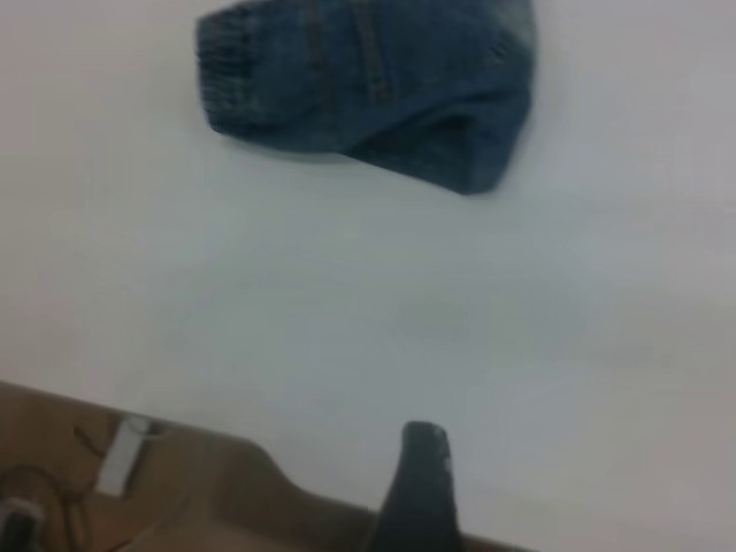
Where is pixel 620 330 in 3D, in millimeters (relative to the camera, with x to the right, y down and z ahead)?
(182, 34, 495)

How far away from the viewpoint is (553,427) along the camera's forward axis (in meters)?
0.477

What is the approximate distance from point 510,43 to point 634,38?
0.114 m

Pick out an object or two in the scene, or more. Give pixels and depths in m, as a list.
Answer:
- pants [368, 86]: 0.572 m

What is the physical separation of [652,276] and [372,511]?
10.21 inches

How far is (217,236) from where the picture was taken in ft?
2.003

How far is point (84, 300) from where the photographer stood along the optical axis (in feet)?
2.013

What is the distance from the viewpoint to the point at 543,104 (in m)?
0.591

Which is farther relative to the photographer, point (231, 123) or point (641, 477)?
point (231, 123)

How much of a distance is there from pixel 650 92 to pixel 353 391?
0.339 metres

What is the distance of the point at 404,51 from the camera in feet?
1.846

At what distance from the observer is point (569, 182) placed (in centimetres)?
55.4

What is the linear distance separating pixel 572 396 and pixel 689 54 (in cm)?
30.7

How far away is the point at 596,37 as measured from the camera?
0.607 metres

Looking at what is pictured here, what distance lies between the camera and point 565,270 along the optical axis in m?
0.524

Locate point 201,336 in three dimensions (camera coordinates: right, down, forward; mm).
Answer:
(-131, 44, 572)
